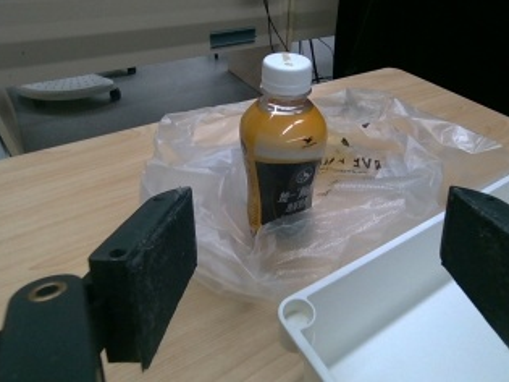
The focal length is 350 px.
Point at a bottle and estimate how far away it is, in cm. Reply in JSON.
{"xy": [283, 131], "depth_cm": 21.3}
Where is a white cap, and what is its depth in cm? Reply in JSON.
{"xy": [286, 67], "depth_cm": 20.0}
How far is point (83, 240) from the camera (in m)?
0.307
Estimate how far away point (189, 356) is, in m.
0.236
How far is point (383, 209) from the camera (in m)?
0.217
